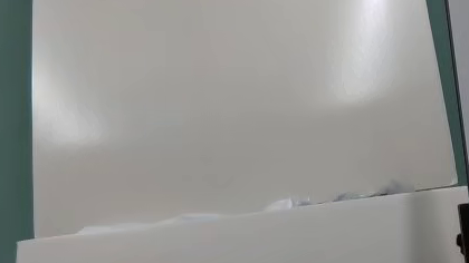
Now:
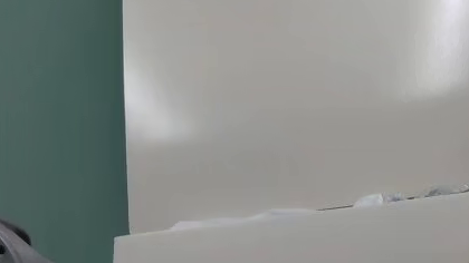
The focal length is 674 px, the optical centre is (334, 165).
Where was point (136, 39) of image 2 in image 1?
[46, 39]
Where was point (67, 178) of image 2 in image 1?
out of view
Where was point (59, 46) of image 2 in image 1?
out of view
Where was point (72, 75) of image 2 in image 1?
out of view
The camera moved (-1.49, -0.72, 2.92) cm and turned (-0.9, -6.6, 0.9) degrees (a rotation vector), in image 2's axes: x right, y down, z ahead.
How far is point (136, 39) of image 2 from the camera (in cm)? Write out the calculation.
In image 1: (46, 39)
Lens distortion: small
Without the rotation = (46, 39) rotated by (0.9, 6.6, -0.9) degrees = (131, 37)
Shift in x = 131 − 136 = -5 px, too small to triangulate
Depth ≈ 143.0 cm
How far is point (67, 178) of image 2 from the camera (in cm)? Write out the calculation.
In image 1: out of view, so can't triangulate
Depth ≈ 139.8 cm
